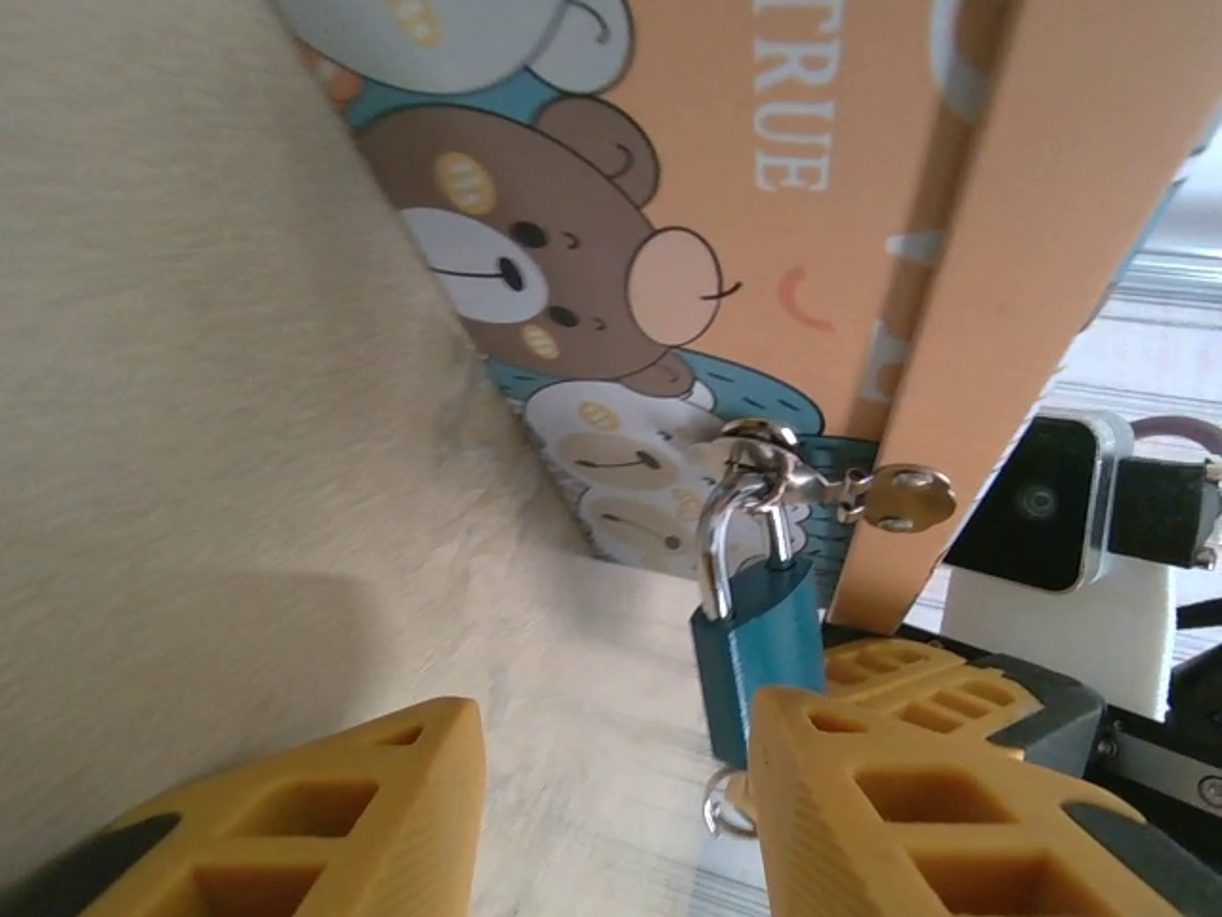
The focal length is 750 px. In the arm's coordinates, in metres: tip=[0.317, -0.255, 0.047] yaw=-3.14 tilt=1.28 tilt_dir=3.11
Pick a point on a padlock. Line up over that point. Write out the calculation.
Padlock: pixel (757, 639)
Where the gripper would land: (389, 671)
Error right in the picture ≈ 0.021 m
Error up in the picture ≈ 0.000 m
Picture right, in the arm's axes = (cos(yaw), sin(yaw)) = (cos(-3.14), sin(-3.14)) = (-1.000, -0.002)
Picture up, in the arm's axes = (-sin(yaw), cos(yaw)) = (0.002, -1.000)
Move = error right × picture right + error up × picture up = 0.021 × (-1.000, -0.002) + 0.000 × (0.002, -1.000) = (-0.021, 0.000) m
Target = tip + move = (0.317, -0.255) + (-0.021, 0.000) = (0.296, -0.255) m
Length of the move = √((-0.021)² + 0.000²) = 0.021 m
Lined up already (within 0.02 m)? 0.021 ≥ 0.02, so no
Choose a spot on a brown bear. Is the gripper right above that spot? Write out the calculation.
Brown bear: pixel (524, 218)
Where the gripper would land: (389, 671)
Error right in the picture ≈ 0.013 m
Error up in the picture ≈ 0.059 m
Picture right, in the arm's axes = (cos(yaw), sin(yaw)) = (cos(-3.14), sin(-3.14)) = (-1.000, -0.002)
Picture up, in the arm's axes = (-sin(yaw), cos(yaw)) = (0.002, -1.000)
Move = error right × picture right + error up × picture up = 0.013 × (-1.000, -0.002) + 0.059 × (0.002, -1.000) = (-0.013, -0.059) m
Target = tip + move = (0.317, -0.255) + (-0.013, -0.059) = (0.304, -0.314) m
Length of the move = √((-0.013)² + (-0.059)²) = 0.060 m
Lined up (within 0.02 m)? 0.060 ≥ 0.02, so no
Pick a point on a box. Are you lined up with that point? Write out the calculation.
Box: pixel (846, 220)
Where the gripper would land: (389, 671)
Error right in the picture ≈ 0.009 m
Error up in the picture ≈ 0.061 m
Picture right, in the arm's axes = (cos(yaw), sin(yaw)) = (cos(-3.14), sin(-3.14)) = (-1.000, -0.002)
Picture up, in the arm's axes = (-sin(yaw), cos(yaw)) = (0.002, -1.000)
Move = error right × picture right + error up × picture up = 0.009 × (-1.000, -0.002) + 0.061 × (0.002, -1.000) = (-0.009, -0.061) m
Target = tip + move = (0.317, -0.255) + (-0.009, -0.061) = (0.308, -0.316) m
Length of the move = √((-0.009)² + (-0.061)²) = 0.062 m
Lined up (within 0.02 m)? 0.062 ≥ 0.02, so no
